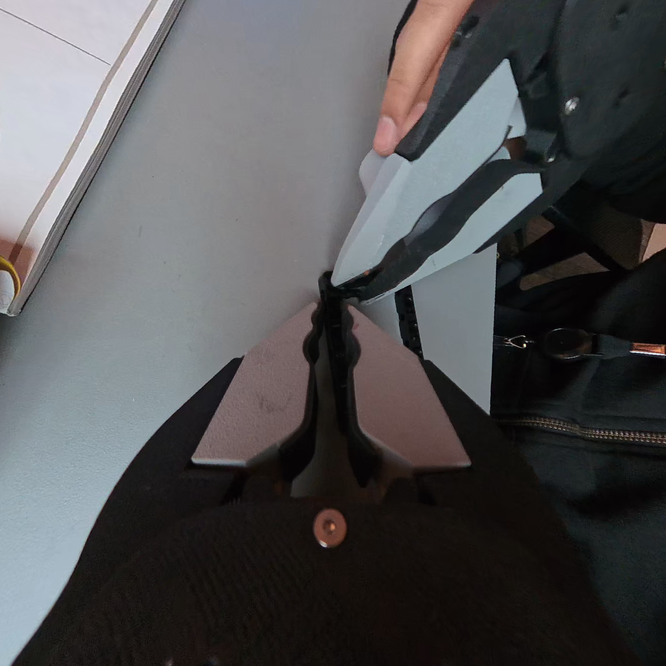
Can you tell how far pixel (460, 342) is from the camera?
About 18.9 centimetres.
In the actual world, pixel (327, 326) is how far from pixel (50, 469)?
Just about 12.7 centimetres.
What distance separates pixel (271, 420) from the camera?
It's 7.4 centimetres away.
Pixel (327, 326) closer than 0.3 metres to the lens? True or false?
true
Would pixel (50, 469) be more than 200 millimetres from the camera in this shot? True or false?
false
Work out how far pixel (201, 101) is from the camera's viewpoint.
It's roughly 14.9 centimetres from the lens.
